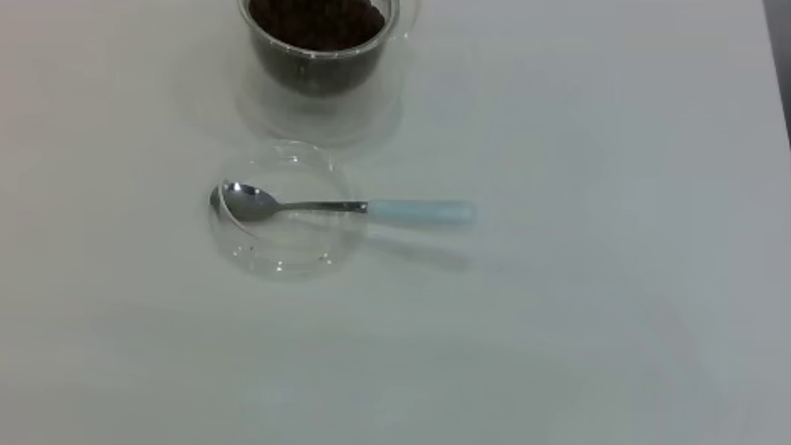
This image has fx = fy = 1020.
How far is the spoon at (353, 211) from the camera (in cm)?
57.2
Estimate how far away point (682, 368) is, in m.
0.549
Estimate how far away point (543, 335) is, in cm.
55.1
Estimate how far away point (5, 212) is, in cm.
55.4
